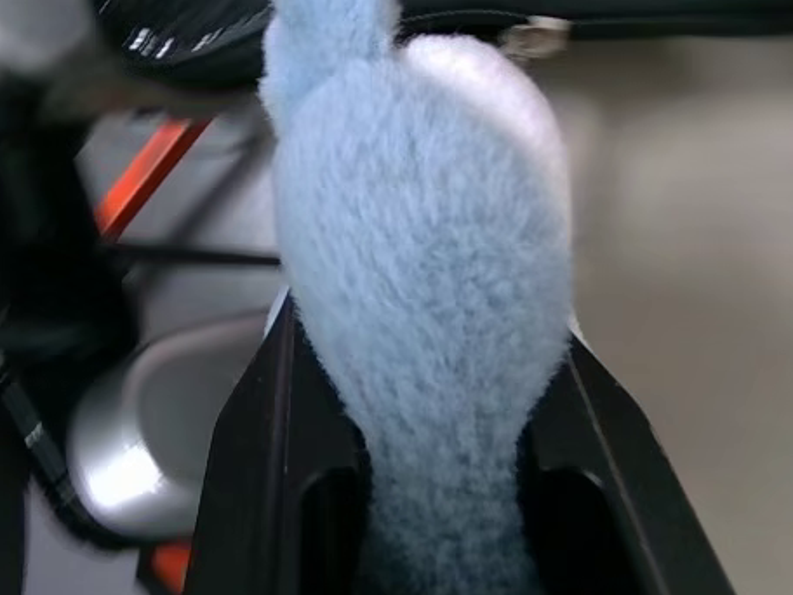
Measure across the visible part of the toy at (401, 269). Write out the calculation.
Real span: about 2.8 cm
Endpoints: (288, 284), (571, 249)
Apparent span = sqrt((571 - 288)^2 + (284 - 249)^2) = 285 px
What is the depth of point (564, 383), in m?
0.07
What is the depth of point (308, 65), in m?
0.07
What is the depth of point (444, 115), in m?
0.07
